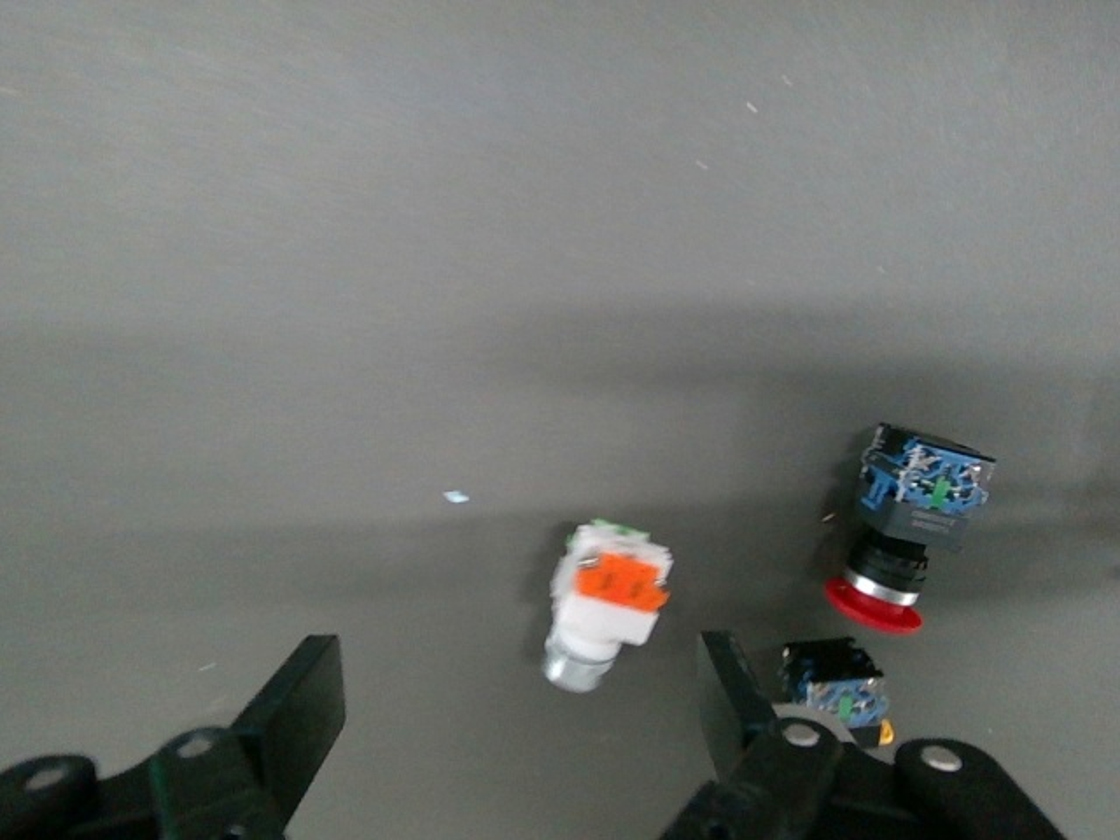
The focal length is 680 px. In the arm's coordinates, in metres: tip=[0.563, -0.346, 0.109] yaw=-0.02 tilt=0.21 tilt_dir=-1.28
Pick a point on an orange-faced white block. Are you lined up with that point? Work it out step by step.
Orange-faced white block: pixel (608, 604)
Going straight down, the gripper lands at: (520, 500)
Offset right in the image ≈ 0.032 m
Offset up in the image ≈ -0.031 m
Image right, in the arm's axes = (cos(yaw), sin(yaw)) = (cos(-0.02), sin(-0.02)) = (1.000, -0.020)
Image up, in the arm's axes = (-sin(yaw), cos(yaw)) = (0.020, 1.000)
Move = offset right × image right + offset up × image up = 0.032 × (1.000, -0.020) + (-0.031) × (0.020, 1.000) = (0.031, -0.032) m
Target = tip + move = (0.563, -0.346) + (0.031, -0.032) = (0.594, -0.378) m
Distance to move = √(0.031² + (-0.032)²) = 0.045 m
Lined up (within 0.02 m)? 0.045 ≥ 0.02, so no
